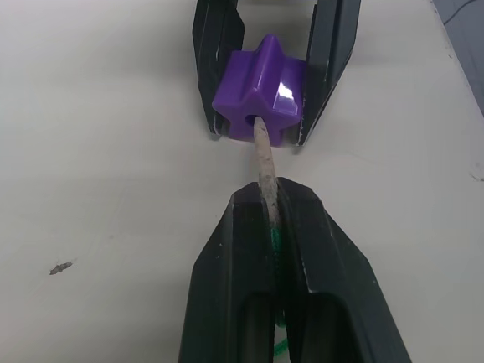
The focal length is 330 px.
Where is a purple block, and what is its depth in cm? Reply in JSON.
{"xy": [260, 92], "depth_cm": 10.9}
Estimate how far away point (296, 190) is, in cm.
8.2
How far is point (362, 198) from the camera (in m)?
0.118
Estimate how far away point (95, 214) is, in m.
0.121
